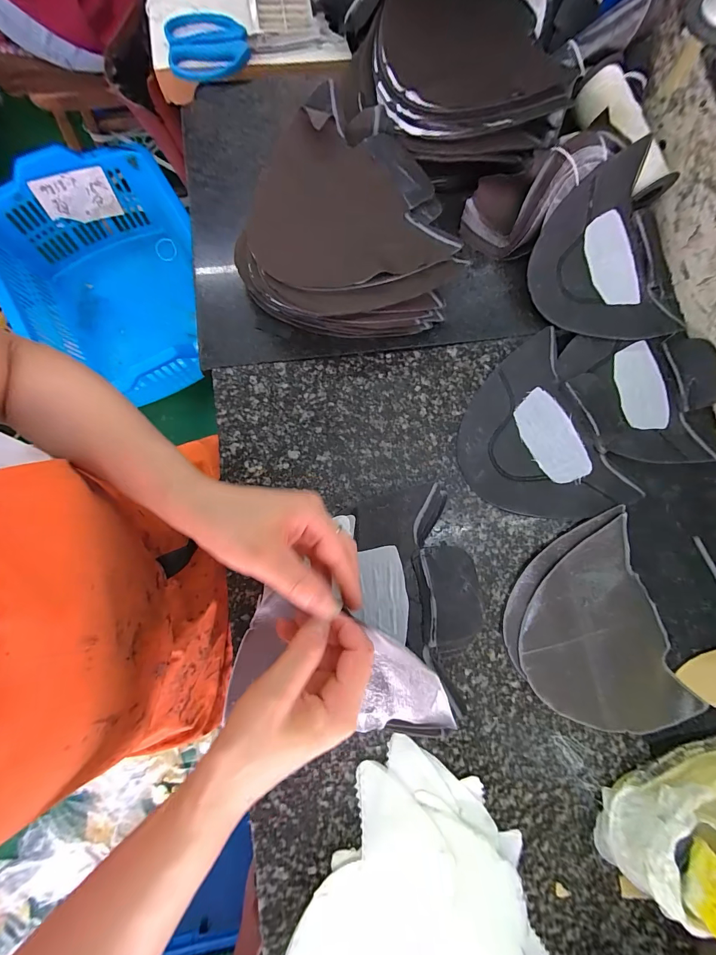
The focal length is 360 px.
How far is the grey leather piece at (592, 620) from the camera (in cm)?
32.1
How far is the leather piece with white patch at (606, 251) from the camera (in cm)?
36.2
